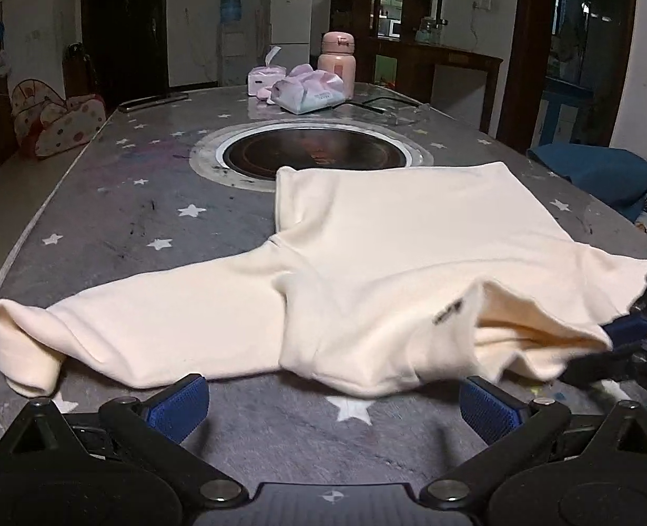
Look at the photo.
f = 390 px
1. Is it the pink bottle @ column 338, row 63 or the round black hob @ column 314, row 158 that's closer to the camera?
the round black hob
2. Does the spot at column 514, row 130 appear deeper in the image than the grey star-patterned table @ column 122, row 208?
yes
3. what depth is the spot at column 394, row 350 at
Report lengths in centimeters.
19 cm
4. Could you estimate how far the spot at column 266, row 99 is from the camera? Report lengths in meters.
0.76 m
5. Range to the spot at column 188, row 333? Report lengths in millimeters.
205 mm
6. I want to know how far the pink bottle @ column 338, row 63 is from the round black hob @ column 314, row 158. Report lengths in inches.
15 in
